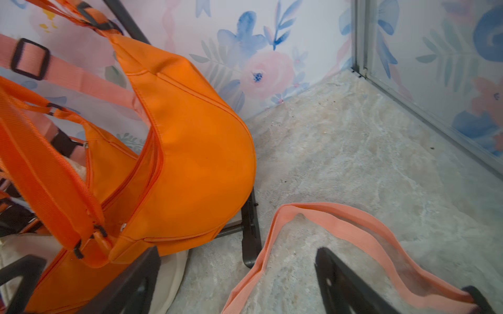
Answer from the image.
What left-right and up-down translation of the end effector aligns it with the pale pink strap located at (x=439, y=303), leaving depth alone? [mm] right: 207 millimeters and down: 121 millimeters
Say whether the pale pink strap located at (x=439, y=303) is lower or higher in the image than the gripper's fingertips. lower
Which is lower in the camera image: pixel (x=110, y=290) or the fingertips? pixel (x=110, y=290)
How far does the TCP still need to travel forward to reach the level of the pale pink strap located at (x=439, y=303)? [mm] 40 millimeters
